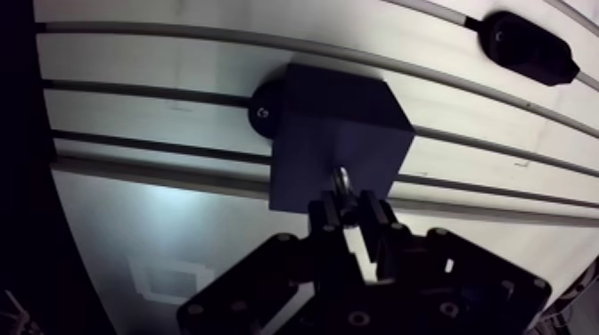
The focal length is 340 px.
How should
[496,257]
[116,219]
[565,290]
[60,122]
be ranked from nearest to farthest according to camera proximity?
[496,257], [60,122], [116,219], [565,290]

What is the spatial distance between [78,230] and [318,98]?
0.953ft

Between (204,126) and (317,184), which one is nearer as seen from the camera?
(317,184)

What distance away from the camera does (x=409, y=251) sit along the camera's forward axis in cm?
11.1

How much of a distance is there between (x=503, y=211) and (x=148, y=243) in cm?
39.1

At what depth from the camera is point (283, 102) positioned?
0.616 feet

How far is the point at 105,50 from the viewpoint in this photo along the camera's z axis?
0.219 meters

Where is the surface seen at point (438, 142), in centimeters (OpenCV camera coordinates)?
(13.1, -2.5, 27.6)

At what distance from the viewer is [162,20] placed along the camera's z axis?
0.686ft

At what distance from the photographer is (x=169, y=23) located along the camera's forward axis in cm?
21.1

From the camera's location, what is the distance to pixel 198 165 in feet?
0.938

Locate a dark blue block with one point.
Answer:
(332,134)

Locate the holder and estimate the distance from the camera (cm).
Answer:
(526, 45), 19.3 cm

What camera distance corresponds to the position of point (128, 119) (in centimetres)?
25.6

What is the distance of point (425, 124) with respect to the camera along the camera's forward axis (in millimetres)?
265

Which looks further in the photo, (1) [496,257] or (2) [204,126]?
(2) [204,126]

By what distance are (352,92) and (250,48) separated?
0.254 ft

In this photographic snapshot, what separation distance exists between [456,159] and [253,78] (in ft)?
0.636

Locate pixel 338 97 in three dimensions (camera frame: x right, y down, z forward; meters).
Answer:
(0.031, -0.044, 0.200)
